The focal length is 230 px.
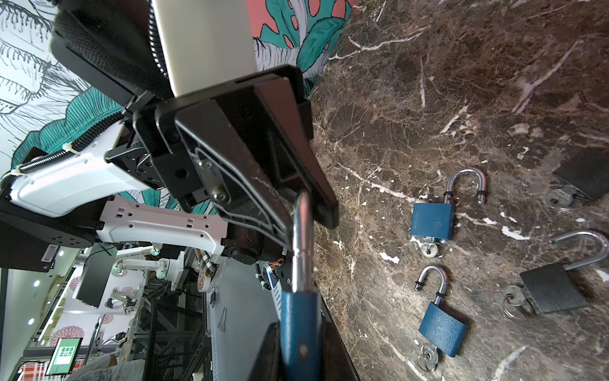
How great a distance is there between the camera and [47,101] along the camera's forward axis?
50.3cm

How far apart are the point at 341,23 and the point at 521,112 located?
0.548 metres

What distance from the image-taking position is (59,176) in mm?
250

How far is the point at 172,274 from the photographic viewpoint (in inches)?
48.75

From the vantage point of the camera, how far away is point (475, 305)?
0.759ft

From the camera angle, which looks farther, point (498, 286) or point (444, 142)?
point (444, 142)

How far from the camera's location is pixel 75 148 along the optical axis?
0.808 feet

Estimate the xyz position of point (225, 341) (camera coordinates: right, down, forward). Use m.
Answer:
(-0.232, 0.414, 0.648)

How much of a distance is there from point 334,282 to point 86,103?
2.163ft

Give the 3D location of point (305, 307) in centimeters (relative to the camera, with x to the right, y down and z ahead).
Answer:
(0.0, 3.4, 7.0)

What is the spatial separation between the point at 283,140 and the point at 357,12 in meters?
0.605

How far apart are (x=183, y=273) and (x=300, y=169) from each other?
1377 mm

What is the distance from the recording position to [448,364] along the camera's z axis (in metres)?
0.233

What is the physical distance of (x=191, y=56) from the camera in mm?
116

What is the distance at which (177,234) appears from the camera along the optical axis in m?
0.397

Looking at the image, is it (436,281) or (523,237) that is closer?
(523,237)

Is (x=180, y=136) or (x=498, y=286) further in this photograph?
(x=498, y=286)

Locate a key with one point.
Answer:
(428,358)

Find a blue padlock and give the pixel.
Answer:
(300, 310)
